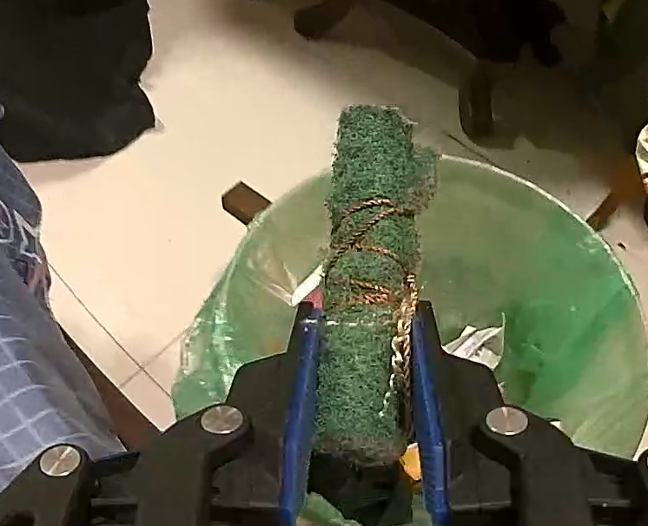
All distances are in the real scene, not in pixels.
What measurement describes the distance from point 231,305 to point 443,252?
179 mm

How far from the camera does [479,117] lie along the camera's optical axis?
105.4 cm

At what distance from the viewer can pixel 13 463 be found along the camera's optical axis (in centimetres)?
16.3

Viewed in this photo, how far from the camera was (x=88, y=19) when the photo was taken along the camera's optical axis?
0.985 metres

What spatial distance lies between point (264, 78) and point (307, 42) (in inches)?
7.33

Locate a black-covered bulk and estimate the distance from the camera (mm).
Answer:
[19, 25], 842 mm

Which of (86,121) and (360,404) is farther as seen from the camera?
(86,121)

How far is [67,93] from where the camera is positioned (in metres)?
0.911

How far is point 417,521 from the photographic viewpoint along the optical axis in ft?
0.875

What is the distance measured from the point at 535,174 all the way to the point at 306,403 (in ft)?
3.526

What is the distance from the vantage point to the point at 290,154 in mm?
995

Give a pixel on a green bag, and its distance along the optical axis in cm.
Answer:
(584, 286), 30.5 cm

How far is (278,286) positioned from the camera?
0.314 metres

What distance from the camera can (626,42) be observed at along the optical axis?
1.138m

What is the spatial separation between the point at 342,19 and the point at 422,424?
1384 mm

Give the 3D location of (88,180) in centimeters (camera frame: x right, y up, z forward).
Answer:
(-43.2, 13.8, 89.9)

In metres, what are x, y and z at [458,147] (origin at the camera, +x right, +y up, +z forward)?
(0.279, 0.238, 1.066)
